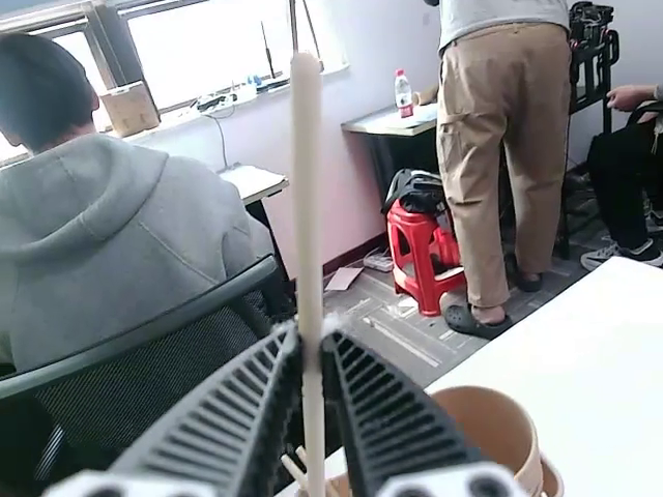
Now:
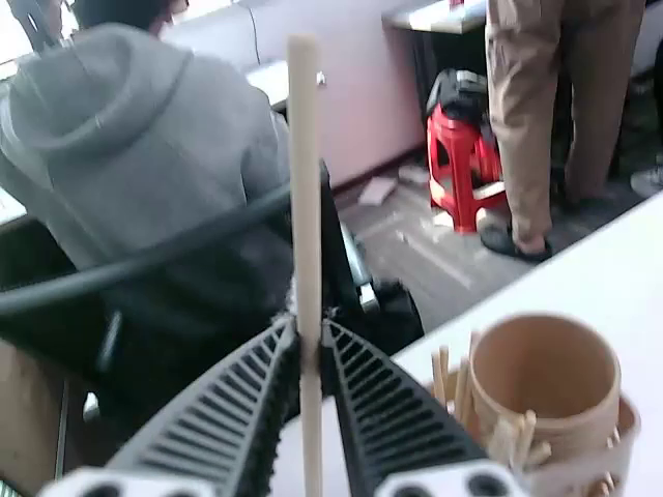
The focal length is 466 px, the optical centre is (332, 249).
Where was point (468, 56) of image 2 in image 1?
[421, 158]
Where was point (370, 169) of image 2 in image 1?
[336, 260]
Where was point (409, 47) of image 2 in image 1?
[367, 149]
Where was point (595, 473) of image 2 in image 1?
out of view
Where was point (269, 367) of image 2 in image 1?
on the gripper
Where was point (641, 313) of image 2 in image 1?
[584, 385]
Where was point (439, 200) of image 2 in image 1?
[403, 283]
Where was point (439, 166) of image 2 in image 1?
[401, 254]
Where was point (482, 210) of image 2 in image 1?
[444, 292]
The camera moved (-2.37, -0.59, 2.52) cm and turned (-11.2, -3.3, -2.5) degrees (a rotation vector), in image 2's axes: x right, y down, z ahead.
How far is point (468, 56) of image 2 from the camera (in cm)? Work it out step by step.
In image 1: (421, 158)
Lens distortion: small
Corrected for the turn = (421, 158) rotated by (11.2, 3.3, 2.5) degrees = (462, 61)
Shift in x = 462 - 468 = -6 px, too small to triangulate
Estimated depth ≈ 201.7 cm
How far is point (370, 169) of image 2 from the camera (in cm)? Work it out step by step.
In image 1: (336, 260)
Lens distortion: small
Corrected for the turn = (336, 260) rotated by (11.2, 3.3, 2.5) degrees = (365, 169)
Shift in x = 365 - 370 = -5 px, too small to triangulate
Estimated depth ≈ 243.7 cm
